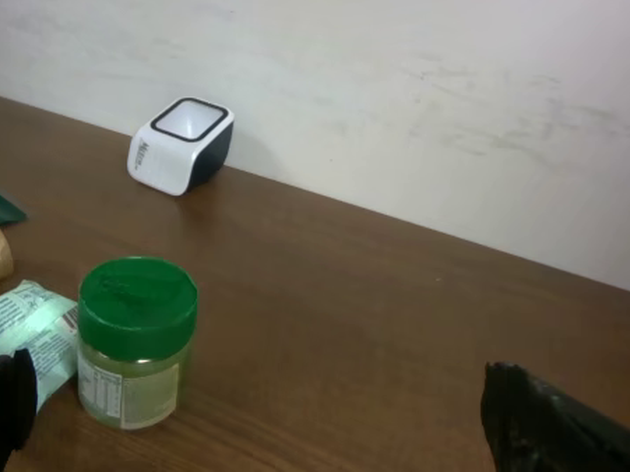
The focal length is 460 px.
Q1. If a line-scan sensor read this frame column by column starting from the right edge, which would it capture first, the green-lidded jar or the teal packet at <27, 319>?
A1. the green-lidded jar

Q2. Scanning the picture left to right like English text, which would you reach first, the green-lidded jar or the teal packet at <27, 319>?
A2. the teal packet

